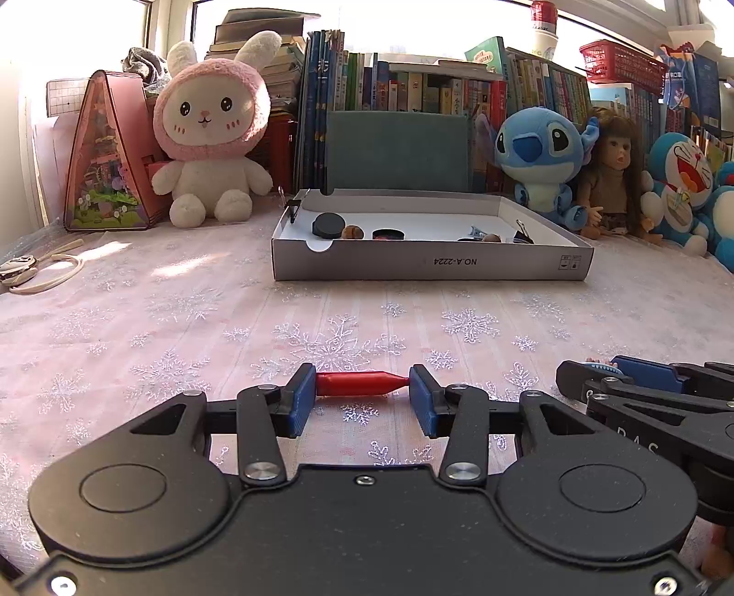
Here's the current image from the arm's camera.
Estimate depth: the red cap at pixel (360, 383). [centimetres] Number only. 15.8
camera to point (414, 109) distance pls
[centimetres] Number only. 53.9
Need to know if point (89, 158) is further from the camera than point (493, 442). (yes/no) yes
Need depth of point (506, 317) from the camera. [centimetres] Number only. 23.8
